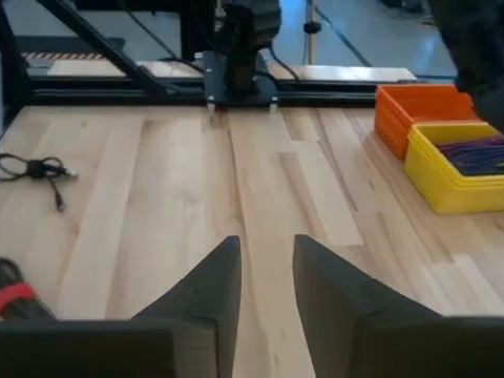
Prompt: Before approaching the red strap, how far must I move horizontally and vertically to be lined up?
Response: Left: 0.200 metres; down: 0.128 metres

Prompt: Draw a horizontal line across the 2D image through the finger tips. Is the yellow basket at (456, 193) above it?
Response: Yes

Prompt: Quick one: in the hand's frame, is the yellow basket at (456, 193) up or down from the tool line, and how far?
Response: Down: 0.084 metres

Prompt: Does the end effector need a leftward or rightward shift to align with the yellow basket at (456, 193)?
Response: Right

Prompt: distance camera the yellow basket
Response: 0.390 metres

